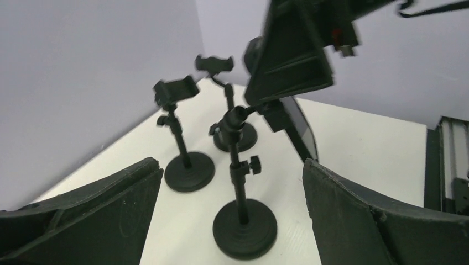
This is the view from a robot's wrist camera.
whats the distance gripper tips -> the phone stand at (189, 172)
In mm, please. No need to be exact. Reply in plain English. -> The phone stand at (189, 172) sits 386mm from the gripper's fingertips.
